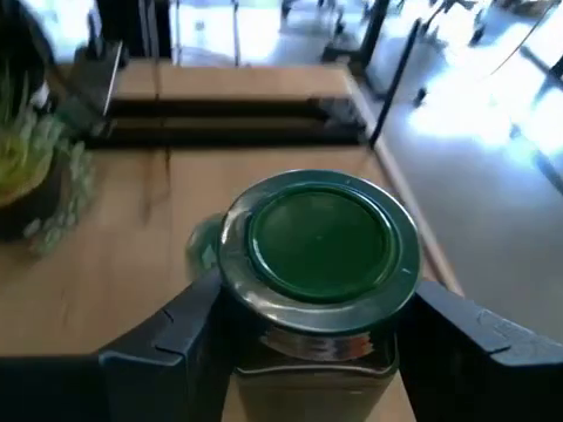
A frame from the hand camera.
In camera coordinates, the green cap at x=323, y=242 has a depth of 0.082 m.
Measured across, the green cap at x=323, y=242 comes to 0.031 m.
